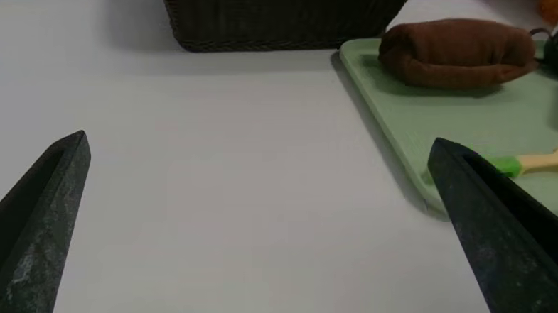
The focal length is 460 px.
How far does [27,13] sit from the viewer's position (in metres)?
0.53

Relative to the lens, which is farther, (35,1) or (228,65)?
(35,1)

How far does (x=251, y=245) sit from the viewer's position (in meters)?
0.30

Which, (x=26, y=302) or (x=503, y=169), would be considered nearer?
(x=26, y=302)

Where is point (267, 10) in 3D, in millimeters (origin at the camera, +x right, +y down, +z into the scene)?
(-13, -146, 461)

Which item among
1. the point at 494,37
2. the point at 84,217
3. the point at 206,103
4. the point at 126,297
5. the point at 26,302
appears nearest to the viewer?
the point at 26,302

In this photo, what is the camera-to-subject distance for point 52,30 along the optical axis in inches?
19.51

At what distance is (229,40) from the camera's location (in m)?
0.48

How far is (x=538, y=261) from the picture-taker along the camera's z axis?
0.09 m

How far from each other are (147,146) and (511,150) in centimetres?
30.2

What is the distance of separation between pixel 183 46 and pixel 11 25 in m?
0.21

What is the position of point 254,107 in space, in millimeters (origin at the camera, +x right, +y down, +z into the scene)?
(-24, -45, 419)

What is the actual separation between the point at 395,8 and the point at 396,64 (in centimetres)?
7.3

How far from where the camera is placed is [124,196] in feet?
1.04

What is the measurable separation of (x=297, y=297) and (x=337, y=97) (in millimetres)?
228

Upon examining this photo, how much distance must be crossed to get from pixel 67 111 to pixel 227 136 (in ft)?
0.47

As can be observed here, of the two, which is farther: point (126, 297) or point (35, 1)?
point (35, 1)

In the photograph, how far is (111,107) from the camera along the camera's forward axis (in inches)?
15.57

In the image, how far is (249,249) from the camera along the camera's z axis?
0.969ft

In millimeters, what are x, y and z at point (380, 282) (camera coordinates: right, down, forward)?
(61, 77, 289)

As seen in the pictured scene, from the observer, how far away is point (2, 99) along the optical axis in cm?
38.7

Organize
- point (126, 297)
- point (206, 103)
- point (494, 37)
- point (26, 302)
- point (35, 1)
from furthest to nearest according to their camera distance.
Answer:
point (35, 1) → point (494, 37) → point (206, 103) → point (126, 297) → point (26, 302)

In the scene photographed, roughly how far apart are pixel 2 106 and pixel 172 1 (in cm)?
18.4
